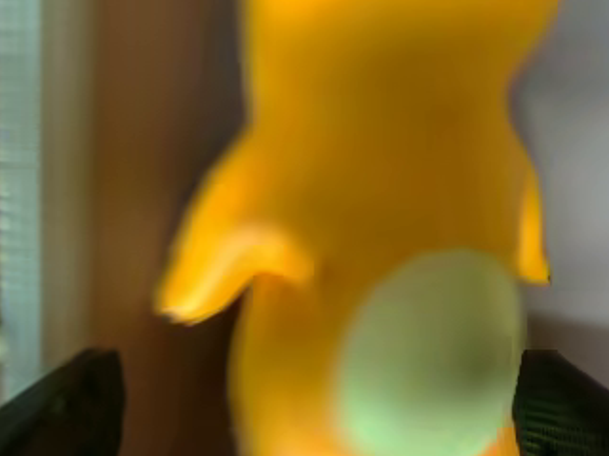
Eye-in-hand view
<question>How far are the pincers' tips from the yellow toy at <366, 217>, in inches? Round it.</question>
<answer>Approx. 1 in</answer>
